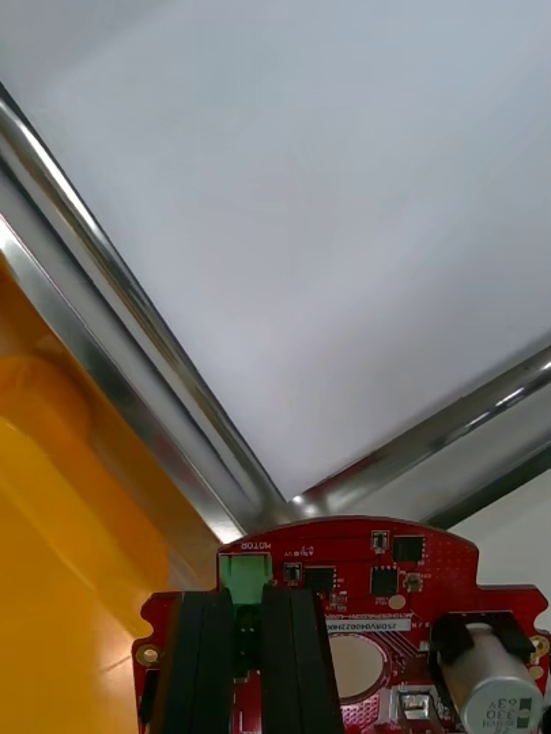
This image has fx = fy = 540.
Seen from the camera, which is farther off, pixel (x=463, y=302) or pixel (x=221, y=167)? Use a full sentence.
Given pixel (x=463, y=302) and pixel (x=221, y=167), the farther one from the lens is pixel (x=463, y=302).
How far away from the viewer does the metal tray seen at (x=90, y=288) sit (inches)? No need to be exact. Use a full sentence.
The metal tray seen at (x=90, y=288) lies at roughly 7 inches from the camera.
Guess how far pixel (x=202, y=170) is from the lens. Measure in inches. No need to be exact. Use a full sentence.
The range from the camera to pixel (x=202, y=170) is 7 inches.
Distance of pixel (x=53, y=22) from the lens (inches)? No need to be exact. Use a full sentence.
Along the camera's viewing axis, pixel (x=53, y=22) is 7 inches out.
